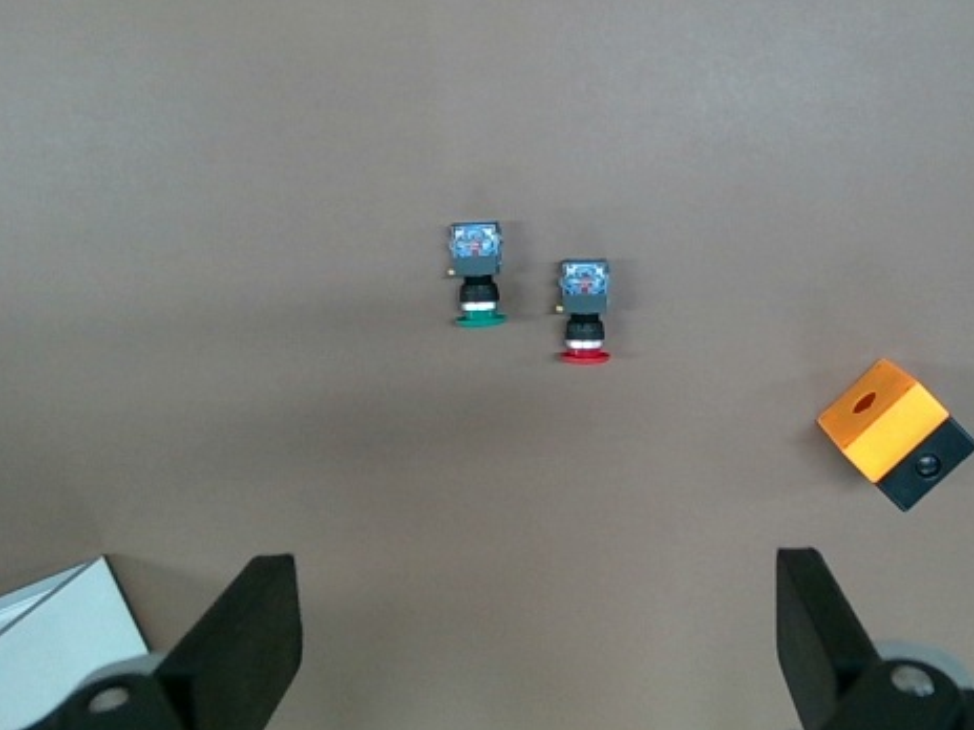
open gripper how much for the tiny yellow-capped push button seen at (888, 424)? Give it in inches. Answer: approx. 3.5 in
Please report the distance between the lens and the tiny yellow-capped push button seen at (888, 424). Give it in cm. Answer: approx. 55.8 cm
